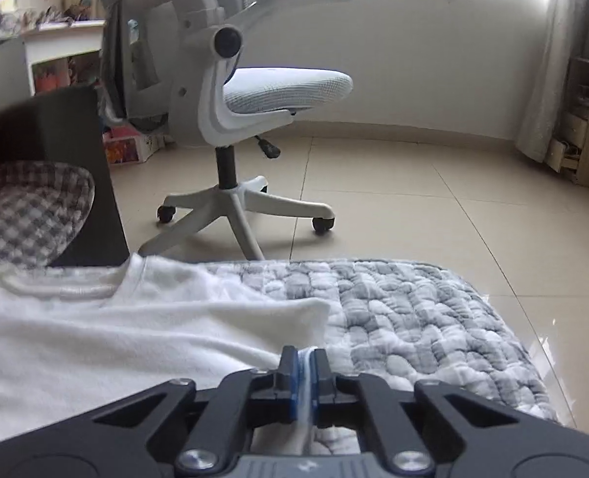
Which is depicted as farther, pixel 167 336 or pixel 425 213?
pixel 425 213

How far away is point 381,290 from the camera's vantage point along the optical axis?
234 mm

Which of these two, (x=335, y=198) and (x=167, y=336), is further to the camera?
(x=335, y=198)

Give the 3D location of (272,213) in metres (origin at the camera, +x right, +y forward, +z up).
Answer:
(-0.062, 1.030, 0.073)

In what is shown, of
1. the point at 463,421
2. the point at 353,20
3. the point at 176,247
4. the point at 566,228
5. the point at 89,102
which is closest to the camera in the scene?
the point at 463,421

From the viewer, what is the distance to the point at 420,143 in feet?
6.314

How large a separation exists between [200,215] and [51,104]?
51.8 centimetres

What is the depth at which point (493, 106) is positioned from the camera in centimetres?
177.8

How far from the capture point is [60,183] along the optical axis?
51.5 cm

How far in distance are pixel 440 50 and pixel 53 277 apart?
204.5 centimetres

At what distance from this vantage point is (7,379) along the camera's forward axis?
0.143 metres

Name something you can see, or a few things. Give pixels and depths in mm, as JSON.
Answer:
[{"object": "white garment", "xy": [57, 334], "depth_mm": 172}]

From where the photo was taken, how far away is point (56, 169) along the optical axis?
20.14 inches

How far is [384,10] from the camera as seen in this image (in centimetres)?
162.6

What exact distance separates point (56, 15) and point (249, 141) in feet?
4.219

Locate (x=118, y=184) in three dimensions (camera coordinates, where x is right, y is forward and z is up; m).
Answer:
(-0.808, 1.527, 0.264)

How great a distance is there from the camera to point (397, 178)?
1.473 m

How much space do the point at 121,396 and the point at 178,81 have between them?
55.4cm
